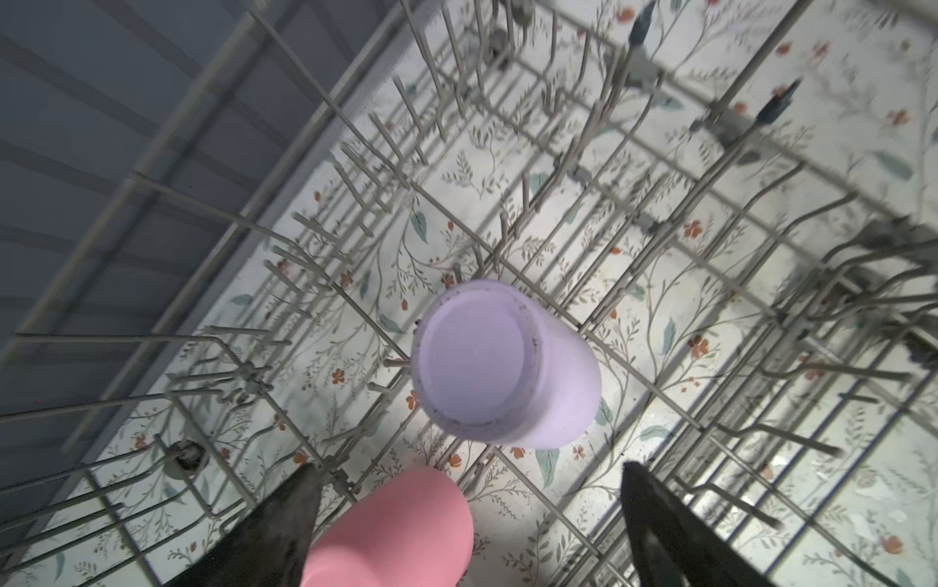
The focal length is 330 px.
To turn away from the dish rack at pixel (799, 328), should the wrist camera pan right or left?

Left

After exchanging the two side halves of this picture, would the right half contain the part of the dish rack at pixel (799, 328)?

No

